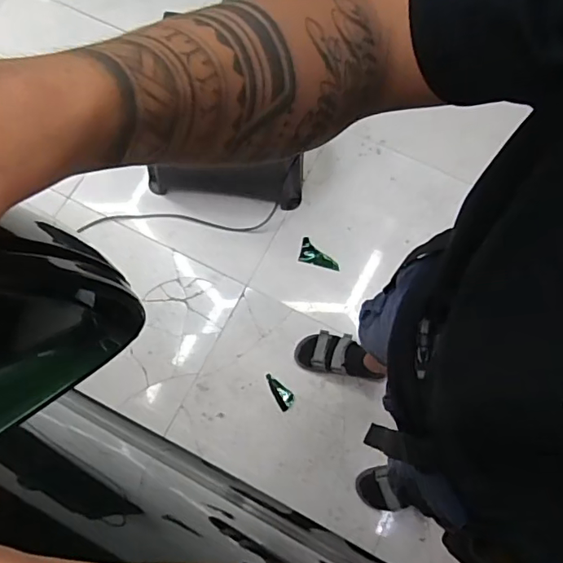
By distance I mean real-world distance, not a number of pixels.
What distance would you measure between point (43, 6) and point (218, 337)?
1273 mm

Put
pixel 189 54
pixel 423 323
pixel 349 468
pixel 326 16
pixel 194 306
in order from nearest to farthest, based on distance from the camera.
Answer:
pixel 189 54 → pixel 326 16 → pixel 423 323 → pixel 349 468 → pixel 194 306

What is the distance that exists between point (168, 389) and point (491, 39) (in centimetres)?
125.4

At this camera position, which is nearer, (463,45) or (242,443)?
(463,45)

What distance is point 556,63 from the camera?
0.229m

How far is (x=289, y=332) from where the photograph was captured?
4.557 feet

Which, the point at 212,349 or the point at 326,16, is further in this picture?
the point at 212,349

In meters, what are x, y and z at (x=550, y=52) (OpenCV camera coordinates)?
(0.118, -0.100, 0.228)

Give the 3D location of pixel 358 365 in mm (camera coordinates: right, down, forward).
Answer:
(195, 215, 1301)

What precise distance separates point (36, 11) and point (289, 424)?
1553mm

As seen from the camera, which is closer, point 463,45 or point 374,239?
point 463,45

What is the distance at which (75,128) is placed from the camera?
14.1cm

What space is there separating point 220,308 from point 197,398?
0.263 m

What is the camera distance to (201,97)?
18.7 centimetres

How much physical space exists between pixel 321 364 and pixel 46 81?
1230mm

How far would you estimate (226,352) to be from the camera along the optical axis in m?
1.373

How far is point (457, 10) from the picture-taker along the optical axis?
24.5 cm

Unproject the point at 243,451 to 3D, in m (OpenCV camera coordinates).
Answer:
(-0.099, 0.442, 1.313)

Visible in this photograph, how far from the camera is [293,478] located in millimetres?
1288

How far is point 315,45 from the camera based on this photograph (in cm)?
23.3

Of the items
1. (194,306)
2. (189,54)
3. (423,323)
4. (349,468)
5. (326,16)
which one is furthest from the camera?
(194,306)

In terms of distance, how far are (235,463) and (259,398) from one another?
0.176 meters

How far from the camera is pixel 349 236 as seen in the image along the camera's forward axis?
59.10 inches
